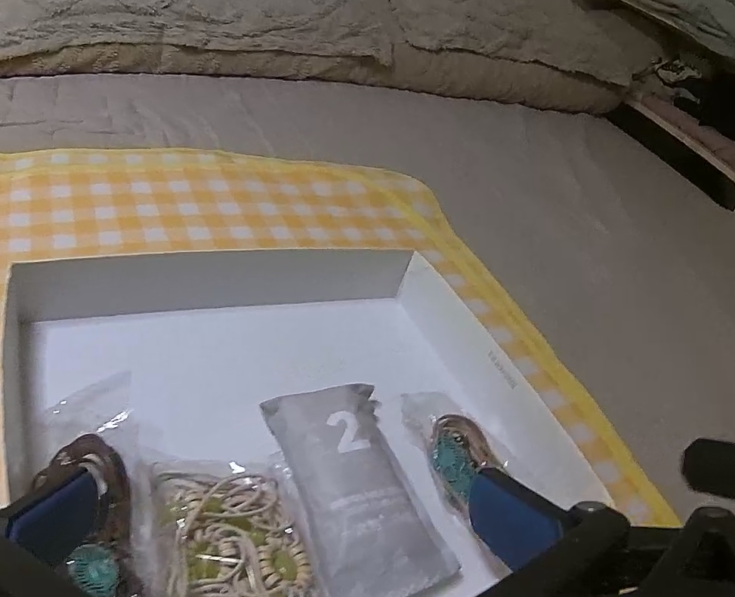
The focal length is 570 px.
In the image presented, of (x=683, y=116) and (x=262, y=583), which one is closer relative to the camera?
(x=262, y=583)

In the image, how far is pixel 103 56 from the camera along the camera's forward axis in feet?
2.391

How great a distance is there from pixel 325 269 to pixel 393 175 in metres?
0.276

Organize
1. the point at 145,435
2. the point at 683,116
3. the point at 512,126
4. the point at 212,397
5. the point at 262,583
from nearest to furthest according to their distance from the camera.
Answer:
the point at 262,583
the point at 145,435
the point at 212,397
the point at 512,126
the point at 683,116

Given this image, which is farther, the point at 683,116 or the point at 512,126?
the point at 683,116

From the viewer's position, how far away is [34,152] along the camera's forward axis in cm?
50.4

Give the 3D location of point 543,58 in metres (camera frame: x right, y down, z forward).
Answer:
(0.420, -0.554, 1.177)

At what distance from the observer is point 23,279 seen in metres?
0.319

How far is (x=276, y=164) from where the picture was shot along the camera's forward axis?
0.626 metres

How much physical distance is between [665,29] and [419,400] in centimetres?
160.6

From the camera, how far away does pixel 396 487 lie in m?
0.311

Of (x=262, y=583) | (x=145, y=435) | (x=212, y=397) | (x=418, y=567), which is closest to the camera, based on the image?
(x=262, y=583)

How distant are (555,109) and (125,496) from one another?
128.4 cm

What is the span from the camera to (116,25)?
72.2 centimetres

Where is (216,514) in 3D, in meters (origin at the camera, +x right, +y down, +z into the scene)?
(-0.070, 0.103, 0.246)

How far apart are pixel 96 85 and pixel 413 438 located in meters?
0.665

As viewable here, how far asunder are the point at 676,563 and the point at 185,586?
21.3 centimetres

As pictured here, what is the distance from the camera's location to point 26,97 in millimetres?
619

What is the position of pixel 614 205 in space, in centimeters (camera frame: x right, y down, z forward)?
(43.1, -16.4, 90.2)

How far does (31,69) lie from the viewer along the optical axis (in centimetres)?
67.3

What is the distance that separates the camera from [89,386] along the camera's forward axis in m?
0.316

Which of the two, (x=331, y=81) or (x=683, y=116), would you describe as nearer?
(x=331, y=81)

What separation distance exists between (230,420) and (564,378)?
0.308 meters
